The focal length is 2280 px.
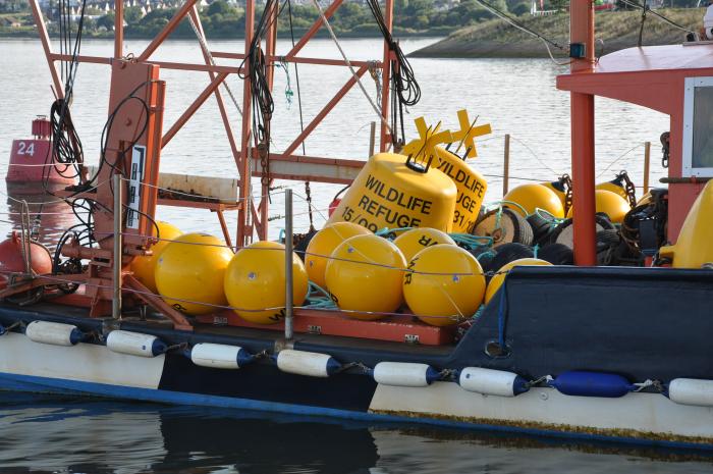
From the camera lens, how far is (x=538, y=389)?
557 inches

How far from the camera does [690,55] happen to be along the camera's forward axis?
15.1m

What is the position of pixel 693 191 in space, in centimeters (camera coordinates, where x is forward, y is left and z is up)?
(1435, -212, 29)

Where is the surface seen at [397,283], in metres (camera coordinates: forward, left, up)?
(15.09, -0.27, -0.31)

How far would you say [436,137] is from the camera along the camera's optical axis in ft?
61.8

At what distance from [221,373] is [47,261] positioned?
7.60ft

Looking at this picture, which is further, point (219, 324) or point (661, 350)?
point (219, 324)

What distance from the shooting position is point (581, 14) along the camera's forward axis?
49.0ft

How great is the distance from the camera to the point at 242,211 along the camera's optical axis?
22.7 meters

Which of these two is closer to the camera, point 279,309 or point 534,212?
point 279,309

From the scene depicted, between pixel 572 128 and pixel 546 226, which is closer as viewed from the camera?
pixel 572 128

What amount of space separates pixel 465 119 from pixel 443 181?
2928 mm

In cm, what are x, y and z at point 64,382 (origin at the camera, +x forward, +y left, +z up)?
(1686, 216, -108)

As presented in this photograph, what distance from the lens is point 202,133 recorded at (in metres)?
54.0

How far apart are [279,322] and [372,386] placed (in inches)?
39.5

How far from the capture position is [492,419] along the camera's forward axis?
47.7 feet

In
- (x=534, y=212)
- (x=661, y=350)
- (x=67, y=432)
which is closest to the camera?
(x=661, y=350)

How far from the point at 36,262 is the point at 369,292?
3.40m

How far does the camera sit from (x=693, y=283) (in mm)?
13084

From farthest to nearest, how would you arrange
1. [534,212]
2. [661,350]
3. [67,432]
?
[534,212] > [67,432] > [661,350]

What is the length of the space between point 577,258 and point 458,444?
1.60 meters

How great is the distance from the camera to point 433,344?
1484cm

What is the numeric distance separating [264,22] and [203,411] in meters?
6.04
